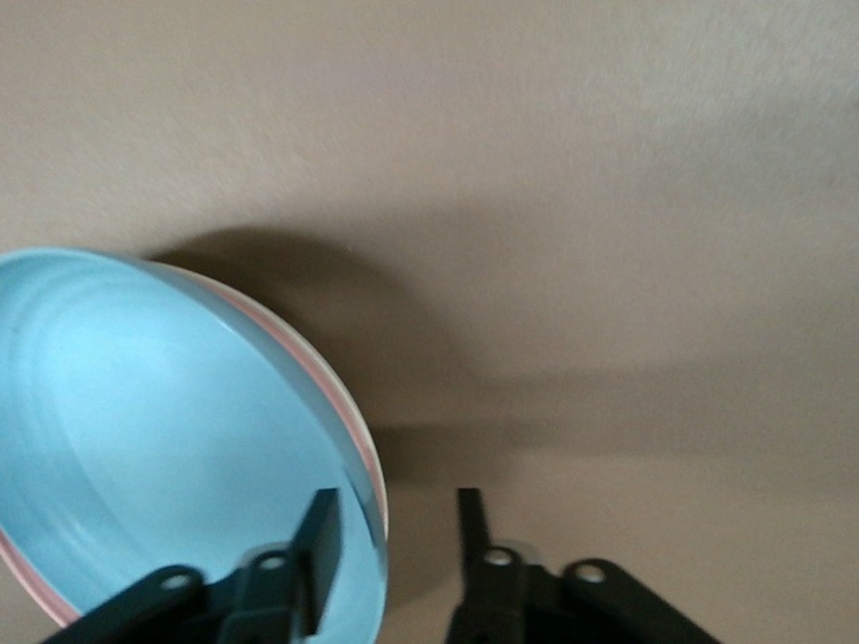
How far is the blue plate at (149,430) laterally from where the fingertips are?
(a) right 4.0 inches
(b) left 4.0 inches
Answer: b
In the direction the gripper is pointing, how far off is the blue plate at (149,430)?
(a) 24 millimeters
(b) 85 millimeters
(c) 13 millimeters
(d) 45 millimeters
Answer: d
